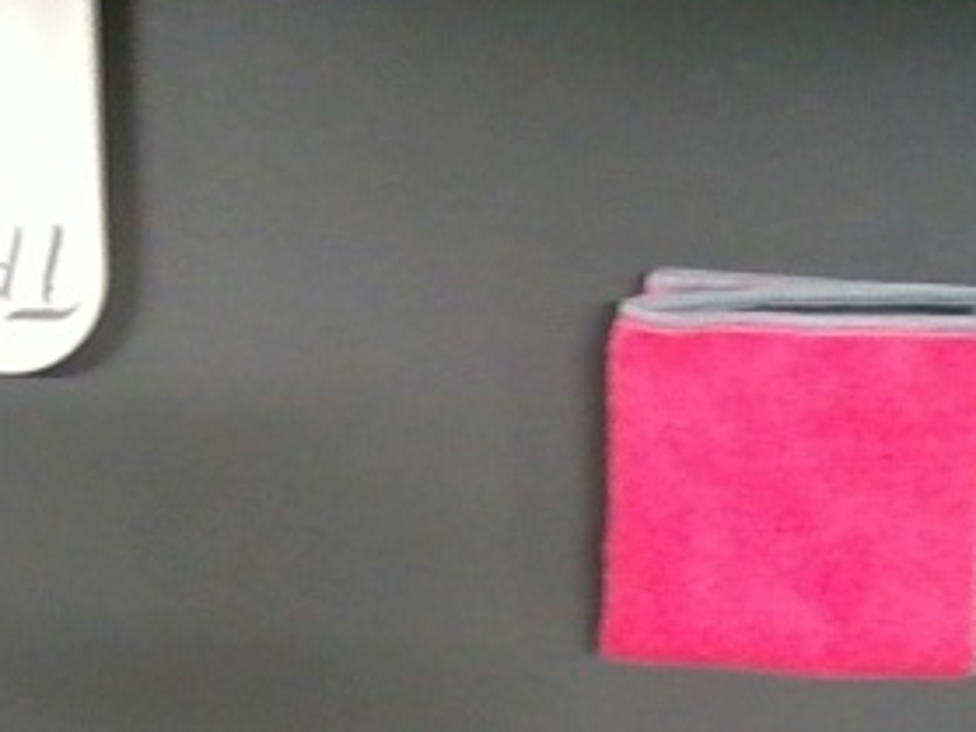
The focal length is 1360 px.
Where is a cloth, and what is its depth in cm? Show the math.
Position in the image: (813, 485)
Edges: (798, 672), (823, 281)
Size in the image = √((823 − 798)² + (672 − 281)²) = 392 px
Physical size ≈ 12.1 cm
Distance from the camera = focal length × physical size ÷ size in the image = 1360 × 12.1 ÷ 392 = 42.0 cm
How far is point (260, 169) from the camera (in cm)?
42.5
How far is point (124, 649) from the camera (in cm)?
47.4
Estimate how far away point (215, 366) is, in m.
0.44
